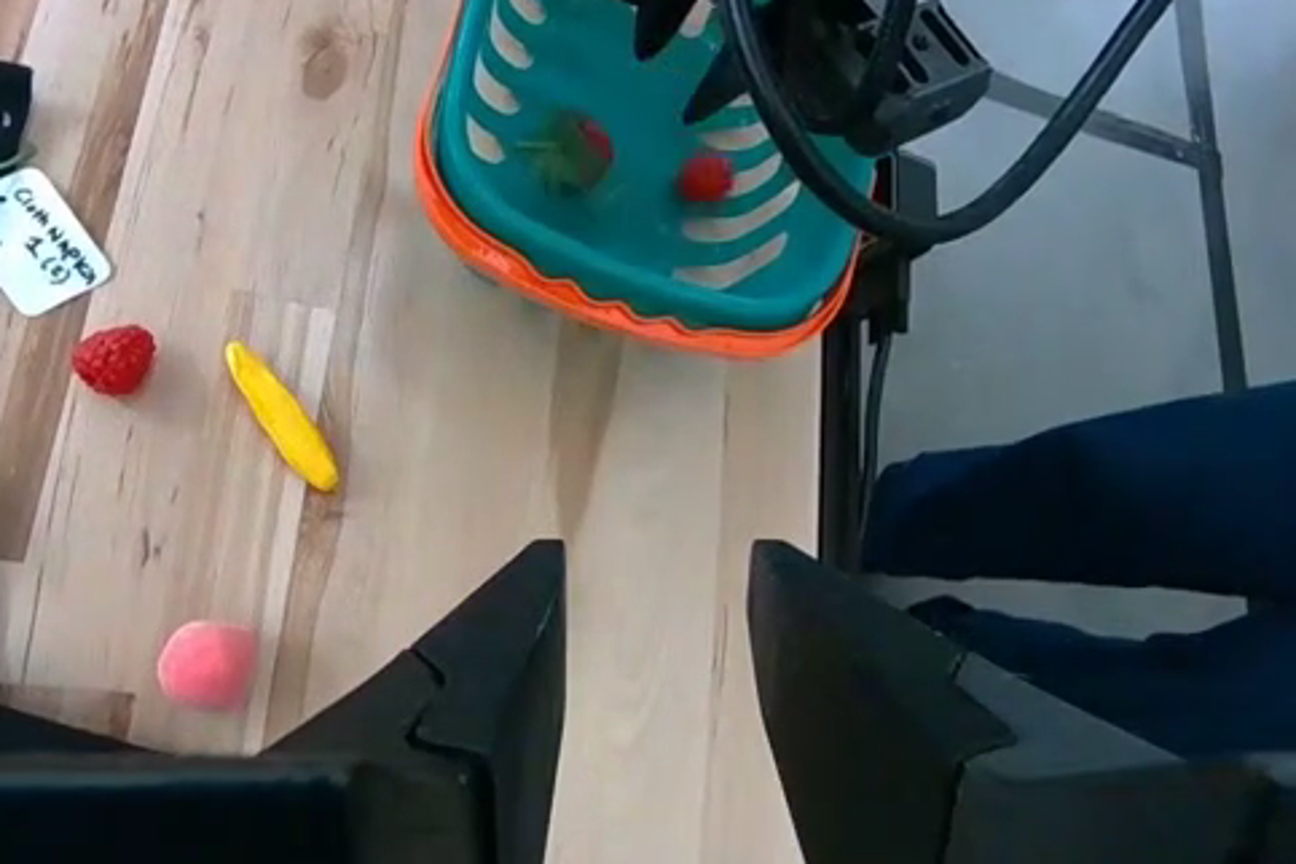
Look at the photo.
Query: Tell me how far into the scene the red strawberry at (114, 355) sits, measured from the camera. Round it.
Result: Around 12 in.
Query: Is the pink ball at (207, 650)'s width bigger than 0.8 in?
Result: yes
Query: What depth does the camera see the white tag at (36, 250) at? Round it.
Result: 13 in from the camera.
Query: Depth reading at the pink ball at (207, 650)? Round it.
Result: It's roughly 12 in from the lens.
